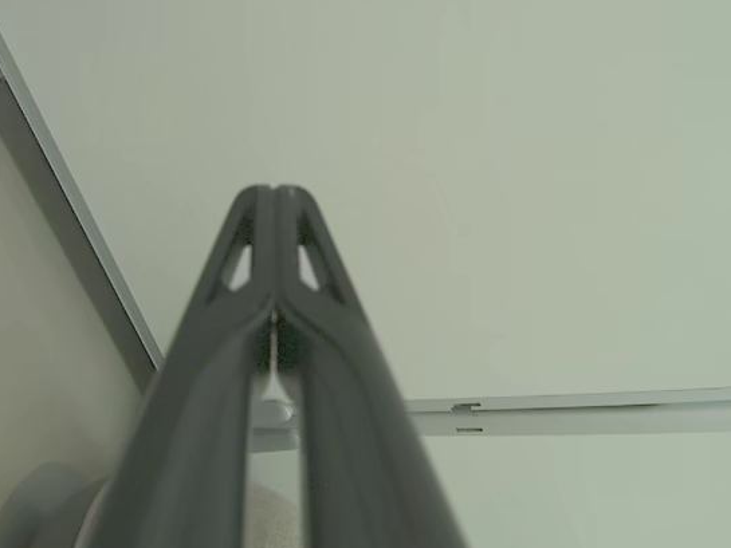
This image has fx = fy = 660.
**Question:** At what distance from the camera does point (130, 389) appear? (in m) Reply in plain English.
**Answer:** Point (130, 389) has a depth from the camera of 0.987 metres.

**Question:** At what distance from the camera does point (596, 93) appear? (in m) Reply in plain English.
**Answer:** Point (596, 93) has a depth from the camera of 0.625 metres.

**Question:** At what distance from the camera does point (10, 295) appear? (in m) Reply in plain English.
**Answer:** Point (10, 295) has a depth from the camera of 0.725 metres.

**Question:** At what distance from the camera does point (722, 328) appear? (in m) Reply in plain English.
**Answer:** Point (722, 328) has a depth from the camera of 0.827 metres.

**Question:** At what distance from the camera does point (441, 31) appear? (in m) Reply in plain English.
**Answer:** Point (441, 31) has a depth from the camera of 0.592 metres.

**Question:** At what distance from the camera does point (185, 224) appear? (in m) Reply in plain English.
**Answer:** Point (185, 224) has a depth from the camera of 0.765 metres.

